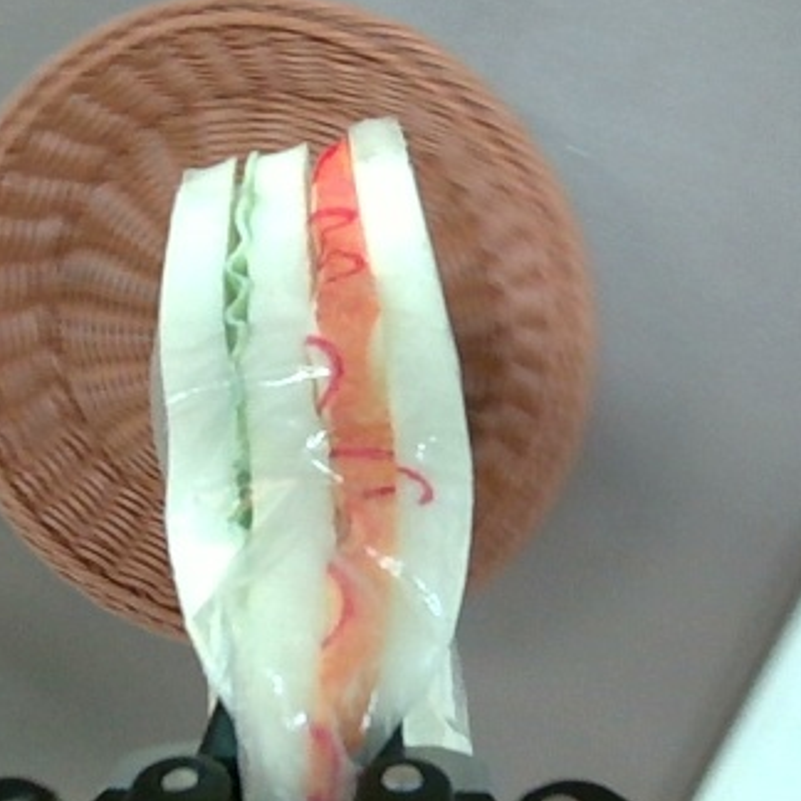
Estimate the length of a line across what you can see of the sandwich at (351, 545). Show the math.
Actual span ≈ 4.3 cm
Edges: (174, 573), (470, 527)
Span in the image = sqrt((470 - 174)^2 + (573 - 527)^2) = 300 px
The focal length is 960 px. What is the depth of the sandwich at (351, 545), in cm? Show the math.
Distance = focal length * actual span / span in the image = 960 * 4.3 / 300 = 13.8 cm
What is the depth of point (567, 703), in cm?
49.9
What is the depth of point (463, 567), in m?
0.140
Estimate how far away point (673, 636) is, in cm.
48.6
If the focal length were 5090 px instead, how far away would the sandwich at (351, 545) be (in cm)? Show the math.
Distance = focal length * actual span / span in the image = 5090 * 4.3 / 300 = 73.0 cm
